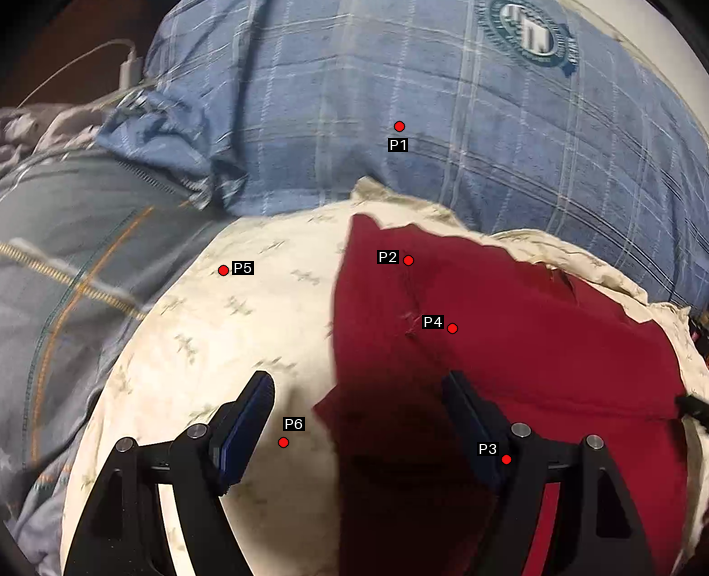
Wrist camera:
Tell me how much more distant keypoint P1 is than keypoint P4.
9.2 cm
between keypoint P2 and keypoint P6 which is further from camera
keypoint P2
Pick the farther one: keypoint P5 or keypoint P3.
keypoint P5
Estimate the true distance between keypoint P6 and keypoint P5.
14.5 cm
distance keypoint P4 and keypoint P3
10.6 cm
